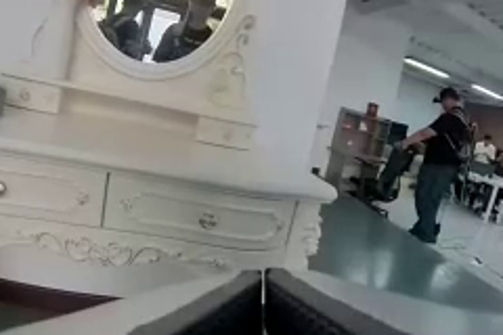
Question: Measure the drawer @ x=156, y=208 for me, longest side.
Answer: About 378 millimeters.

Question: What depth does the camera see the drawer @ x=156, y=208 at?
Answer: About 587 millimeters.

